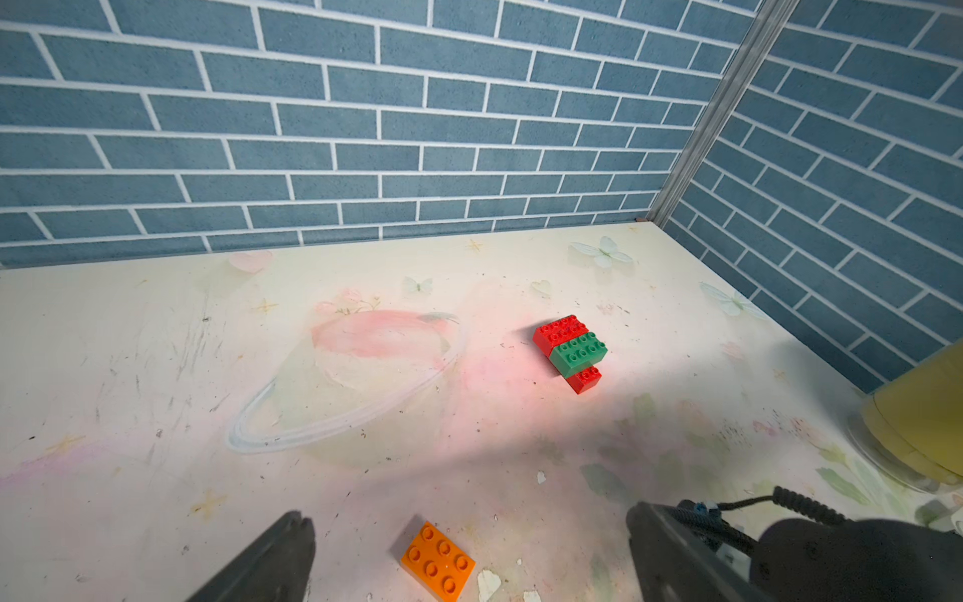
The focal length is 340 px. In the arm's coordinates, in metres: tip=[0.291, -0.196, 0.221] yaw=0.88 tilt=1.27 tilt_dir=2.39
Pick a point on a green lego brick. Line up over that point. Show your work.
Green lego brick: pixel (577, 354)
Where the gripper would land: below the picture
Offset right in the picture ~ 0.157 m
Offset up in the picture ~ 0.220 m
Picture right, in the arm's axes = (cos(yaw), sin(yaw)) = (cos(0.88), sin(0.88)) = (0.637, 0.771)
Picture up, in the arm's axes = (-sin(yaw), cos(yaw)) = (-0.771, 0.637)
Move = offset right * picture right + offset up * picture up = 0.157 * (0.637, 0.771) + 0.220 * (-0.771, 0.637) = (-0.070, 0.261) m
Target = tip + move = (0.291, -0.196) + (-0.070, 0.261) = (0.221, 0.065) m
Length of the move = sqrt((-0.070)**2 + 0.261**2) = 0.270 m
Already lined up (within 0.02 m)? 0.270 >= 0.02, so no
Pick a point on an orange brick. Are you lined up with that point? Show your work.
Orange brick: pixel (436, 561)
Where the gripper would land: below the picture
Offset right in the picture ~ 0.011 m
Offset up in the picture ~ 0.031 m
Picture right, in the arm's axes = (cos(yaw), sin(yaw)) = (cos(0.88), sin(0.88)) = (0.637, 0.771)
Picture up, in the arm's axes = (-sin(yaw), cos(yaw)) = (-0.771, 0.637)
Move = offset right * picture right + offset up * picture up = 0.011 * (0.637, 0.771) + 0.031 * (-0.771, 0.637) = (-0.017, 0.028) m
Target = tip + move = (0.291, -0.196) + (-0.017, 0.028) = (0.274, -0.168) m
Length of the move = sqrt((-0.017)**2 + 0.028**2) = 0.033 m
Lined up (within 0.02 m)? 0.033 >= 0.02, so no
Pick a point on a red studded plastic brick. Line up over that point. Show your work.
Red studded plastic brick: pixel (556, 333)
Where the gripper would land: below the picture
Offset right in the picture ~ 0.138 m
Offset up in the picture ~ 0.250 m
Picture right, in the arm's axes = (cos(yaw), sin(yaw)) = (cos(0.88), sin(0.88)) = (0.637, 0.771)
Picture up, in the arm's axes = (-sin(yaw), cos(yaw)) = (-0.771, 0.637)
Move = offset right * picture right + offset up * picture up = 0.138 * (0.637, 0.771) + 0.250 * (-0.771, 0.637) = (-0.105, 0.266) m
Target = tip + move = (0.291, -0.196) + (-0.105, 0.266) = (0.186, 0.070) m
Length of the move = sqrt((-0.105)**2 + 0.266**2) = 0.286 m
Already lined up (within 0.02 m)? 0.286 >= 0.02, so no
